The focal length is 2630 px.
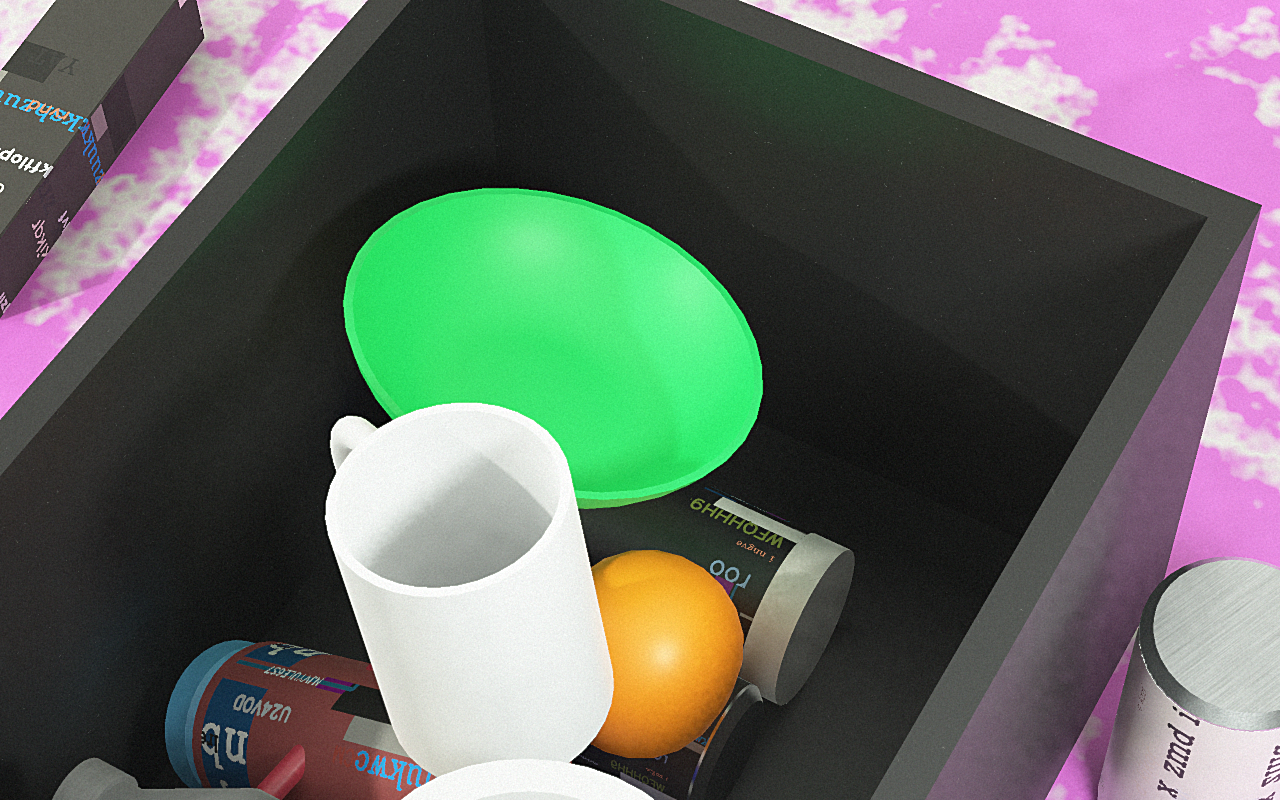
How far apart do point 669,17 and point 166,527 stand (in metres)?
0.244

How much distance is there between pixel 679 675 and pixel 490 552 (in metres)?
0.079

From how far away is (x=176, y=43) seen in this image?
1.167m

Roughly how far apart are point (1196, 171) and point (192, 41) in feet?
1.470

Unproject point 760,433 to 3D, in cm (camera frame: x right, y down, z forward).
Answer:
(4.8, 1.3, 105.2)

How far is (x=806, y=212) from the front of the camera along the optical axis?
0.937 meters

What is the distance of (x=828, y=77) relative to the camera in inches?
34.53

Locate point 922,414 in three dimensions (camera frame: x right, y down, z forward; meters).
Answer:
(0.107, 0.005, 0.992)

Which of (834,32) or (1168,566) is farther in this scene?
(834,32)

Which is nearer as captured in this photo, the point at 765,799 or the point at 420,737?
the point at 420,737

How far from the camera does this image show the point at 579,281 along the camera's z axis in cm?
92.6

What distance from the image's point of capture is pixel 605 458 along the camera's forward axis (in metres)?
0.883

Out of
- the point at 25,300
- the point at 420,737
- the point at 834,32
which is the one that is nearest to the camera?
the point at 420,737

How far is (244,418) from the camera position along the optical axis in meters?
0.911

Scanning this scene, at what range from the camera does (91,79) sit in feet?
3.697

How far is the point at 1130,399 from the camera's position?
790 mm

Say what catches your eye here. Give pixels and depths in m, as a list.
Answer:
- mug (488,635): 0.747 m

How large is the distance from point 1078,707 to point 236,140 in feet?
1.502
